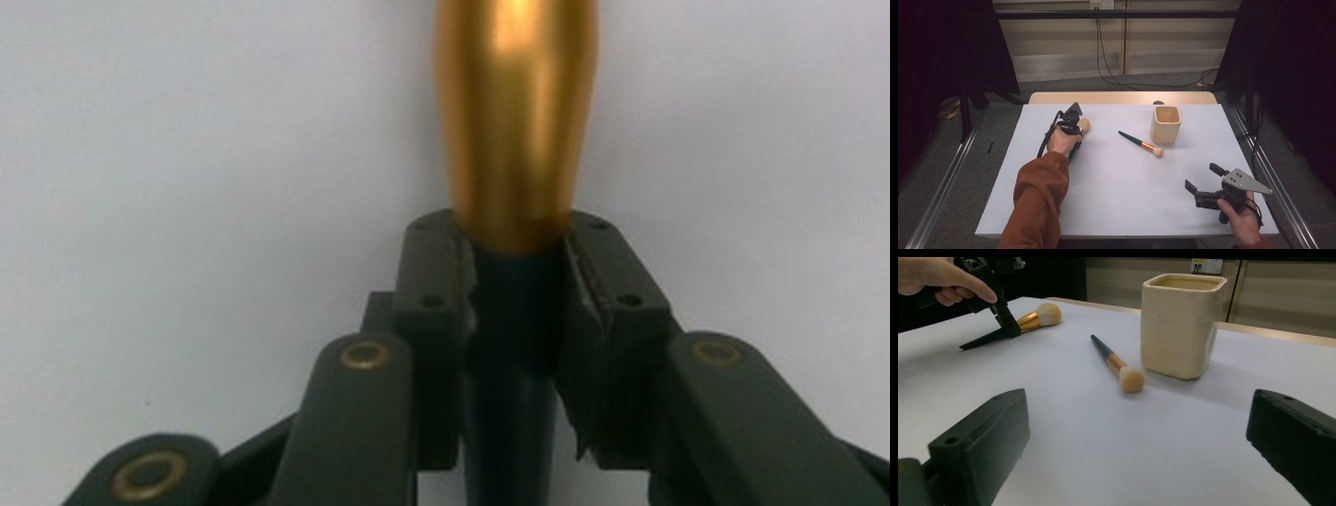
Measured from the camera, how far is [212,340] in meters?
0.11

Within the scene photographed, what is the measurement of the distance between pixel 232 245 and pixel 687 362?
0.08 metres

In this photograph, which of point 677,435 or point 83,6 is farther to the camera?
point 83,6

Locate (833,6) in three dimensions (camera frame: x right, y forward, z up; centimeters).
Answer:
(7.3, 10.8, 4.6)

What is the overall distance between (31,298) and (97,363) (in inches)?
0.66

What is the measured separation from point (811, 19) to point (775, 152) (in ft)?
0.08

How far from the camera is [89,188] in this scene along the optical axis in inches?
4.20

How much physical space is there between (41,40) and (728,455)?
0.12 metres

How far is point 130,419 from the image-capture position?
112mm

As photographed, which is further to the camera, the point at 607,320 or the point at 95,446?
the point at 95,446

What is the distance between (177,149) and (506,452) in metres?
0.08

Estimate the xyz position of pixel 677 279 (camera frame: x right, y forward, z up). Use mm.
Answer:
(44, 113, -5)

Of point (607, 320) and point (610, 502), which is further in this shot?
point (610, 502)

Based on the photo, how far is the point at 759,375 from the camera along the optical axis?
64mm

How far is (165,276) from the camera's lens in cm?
10.9

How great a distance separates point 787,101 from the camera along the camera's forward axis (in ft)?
0.36

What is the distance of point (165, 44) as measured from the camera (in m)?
0.10

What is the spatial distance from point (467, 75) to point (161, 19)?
0.06 meters

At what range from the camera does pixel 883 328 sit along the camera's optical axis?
0.380 feet

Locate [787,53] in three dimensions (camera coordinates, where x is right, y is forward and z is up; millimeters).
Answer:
(64, 109, 37)

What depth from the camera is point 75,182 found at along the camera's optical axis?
107 mm
